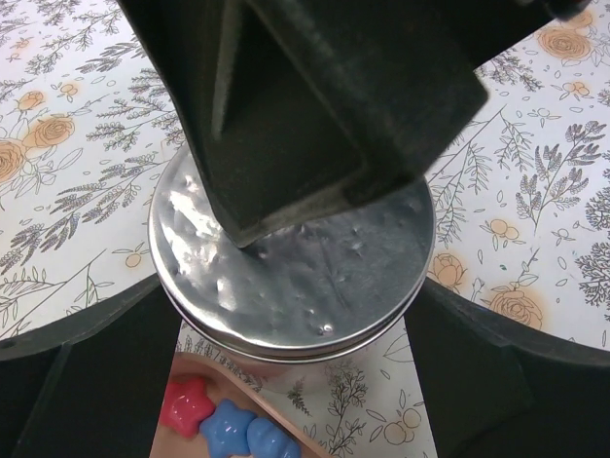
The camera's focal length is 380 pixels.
- extra depth of the spot at pixel (30, 215) over the silver lid located at (313, 286): 12.6 centimetres
- the spot at pixel (320, 428) z-depth: 17.1 centimetres
- further back: the spot at pixel (510, 331) or the spot at pixel (15, 35): The spot at pixel (15, 35)
- foreground pick, the spot at pixel (376, 409) vs the spot at pixel (478, 167): The spot at pixel (376, 409)
- spatial distance the silver lid located at (313, 286) to the spot at pixel (478, 167): 19.1 centimetres
- distance from camera to the spot at pixel (195, 130): 7.8 centimetres
